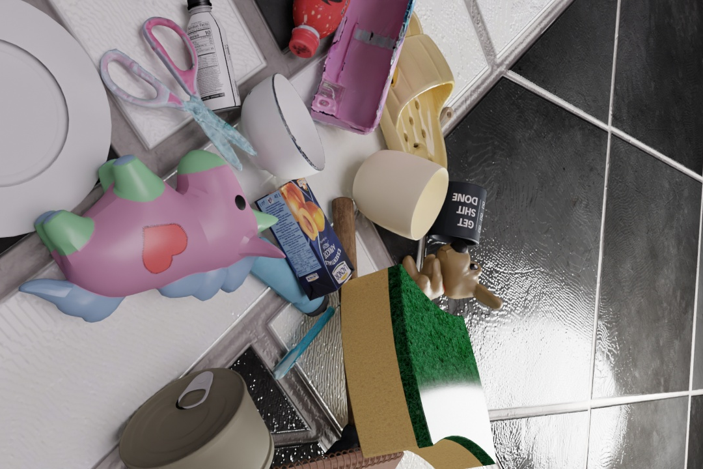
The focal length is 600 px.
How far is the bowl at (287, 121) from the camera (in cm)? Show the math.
Edge pixels: (266, 78), (305, 177)
Real size across the view: about 11.5 cm
Size in pixels = sqrt((305 - 266)^2 + (177 - 78)^2) = 106 px
Depth = focal length * real size / size in pixels = 600 * 11.5 / 106 = 65.1 cm
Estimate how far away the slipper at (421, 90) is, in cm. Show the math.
Edge pixels: (416, 13), (404, 151)
Real size across the view: about 18.2 cm
Size in pixels = sqrt((416 - 404)^2 + (151 - 13)^2) = 139 px
Depth = focal length * real size / size in pixels = 600 * 18.2 / 139 = 78.6 cm
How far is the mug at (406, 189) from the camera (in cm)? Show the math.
Edge pixels: (355, 174), (441, 209)
Real size across the view: about 11.8 cm
Size in pixels = sqrt((441 - 355)^2 + (209 - 174)^2) = 93 px
Depth = focal length * real size / size in pixels = 600 * 11.8 / 93 = 76.1 cm
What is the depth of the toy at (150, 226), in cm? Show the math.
Edge pixels: (21, 291), (269, 242)
Real size across the view: about 23.4 cm
Size in pixels = sqrt((269 - 21)^2 + (291 - 242)^2) = 253 px
Depth = focal length * real size / size in pixels = 600 * 23.4 / 253 = 55.5 cm
